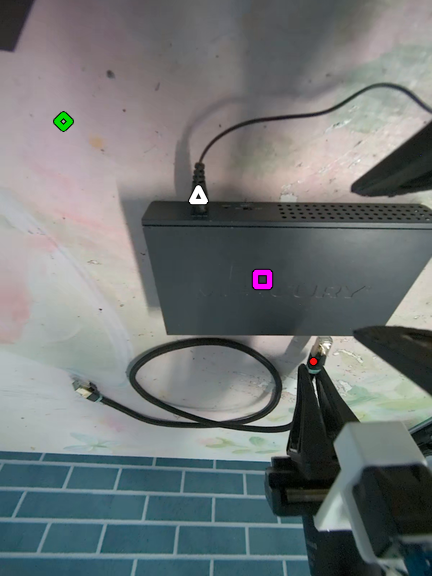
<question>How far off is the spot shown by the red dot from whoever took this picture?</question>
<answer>8.8 inches</answer>
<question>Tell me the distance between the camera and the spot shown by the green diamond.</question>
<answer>4.7 inches</answer>
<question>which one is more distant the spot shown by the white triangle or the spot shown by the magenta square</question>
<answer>The spot shown by the magenta square</answer>
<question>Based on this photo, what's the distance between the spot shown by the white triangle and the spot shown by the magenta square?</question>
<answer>2.6 inches</answer>
